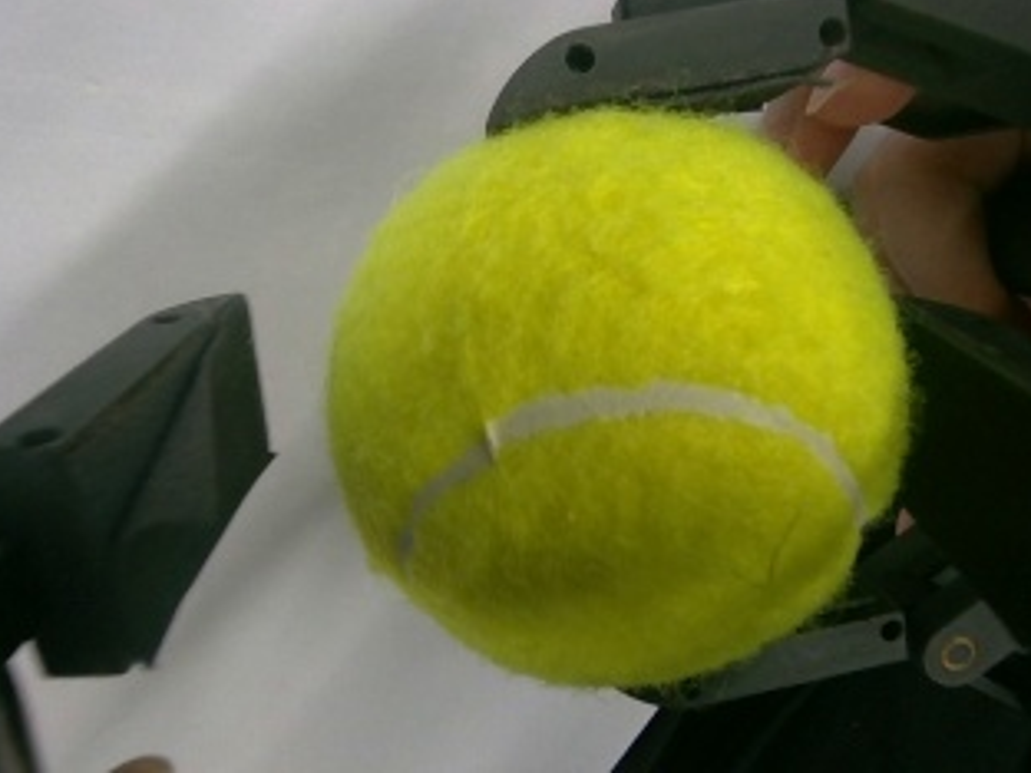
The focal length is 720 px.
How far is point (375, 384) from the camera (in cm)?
6.6
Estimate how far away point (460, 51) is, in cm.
15.5
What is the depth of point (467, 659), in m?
0.176
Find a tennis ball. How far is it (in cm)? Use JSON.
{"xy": [616, 368], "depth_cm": 5.3}
